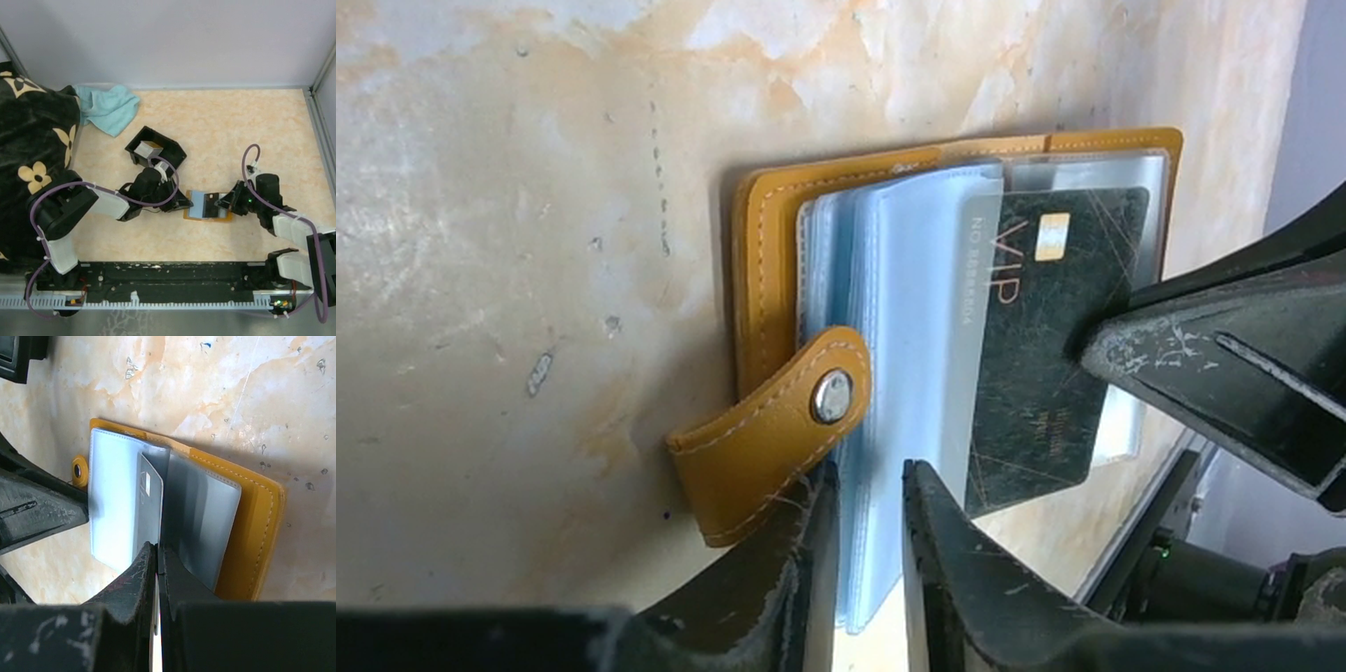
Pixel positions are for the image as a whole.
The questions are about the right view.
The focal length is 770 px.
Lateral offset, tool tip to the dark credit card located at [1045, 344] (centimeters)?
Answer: 4.4 cm to the right
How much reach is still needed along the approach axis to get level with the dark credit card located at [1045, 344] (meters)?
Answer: 0.048 m
